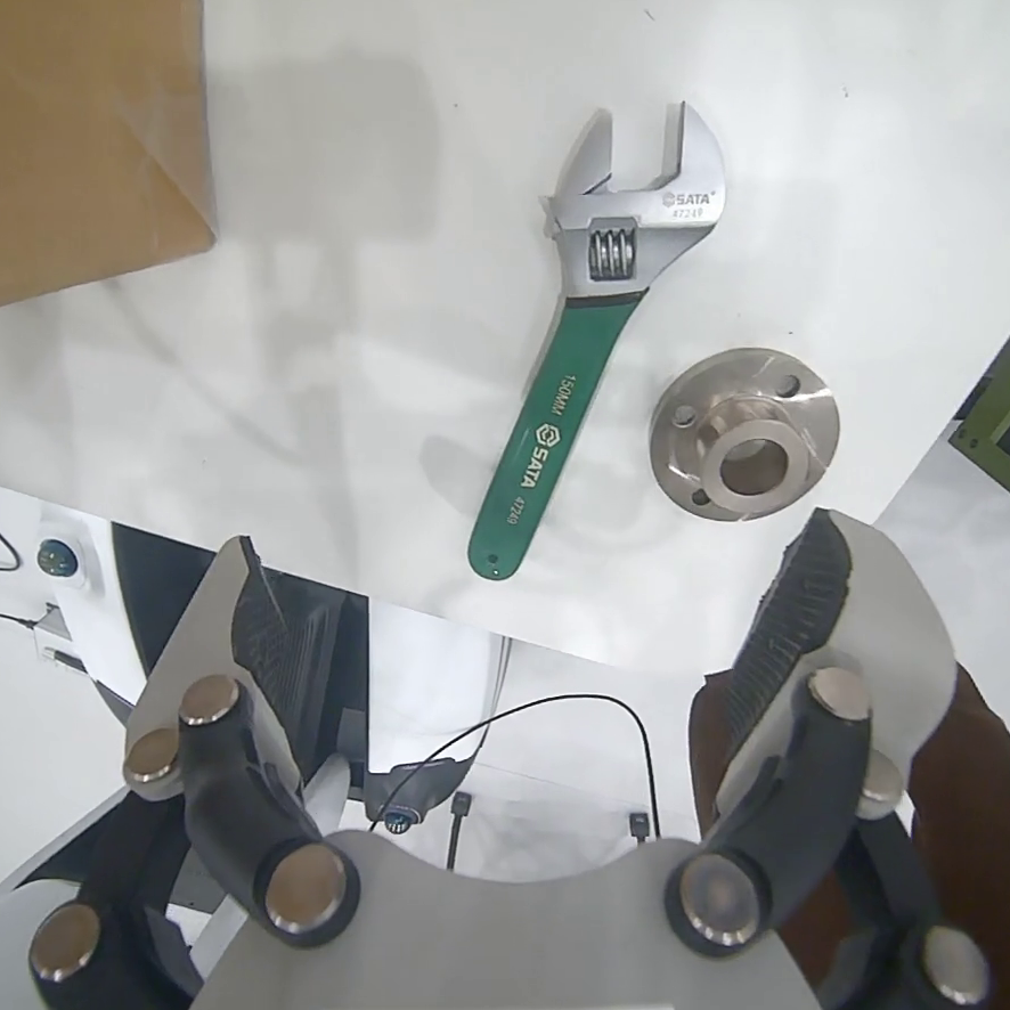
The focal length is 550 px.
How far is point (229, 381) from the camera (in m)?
0.191
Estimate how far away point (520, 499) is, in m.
0.190
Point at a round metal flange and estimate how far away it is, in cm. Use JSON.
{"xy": [746, 429], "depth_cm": 15.0}
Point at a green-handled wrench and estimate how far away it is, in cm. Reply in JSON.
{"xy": [615, 237], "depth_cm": 13.9}
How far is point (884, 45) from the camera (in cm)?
11.5
